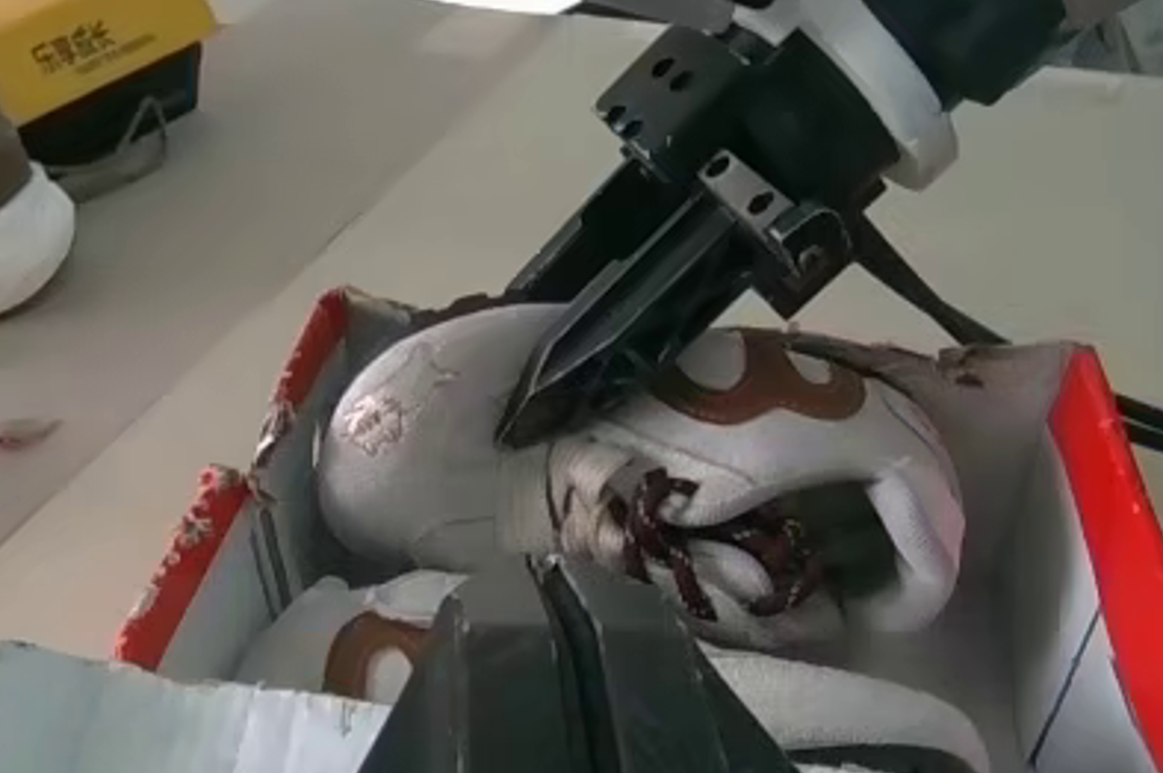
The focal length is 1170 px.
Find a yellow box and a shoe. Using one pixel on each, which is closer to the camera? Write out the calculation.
Yellow box: at (63, 22), depth ≈ 48.1 cm
Shoe: at (777, 491), depth ≈ 25.9 cm
Compare the depths: 25.9 < 48.1
Answer: shoe
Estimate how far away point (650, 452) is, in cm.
26.5
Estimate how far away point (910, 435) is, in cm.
26.2
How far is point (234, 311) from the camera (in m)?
0.448
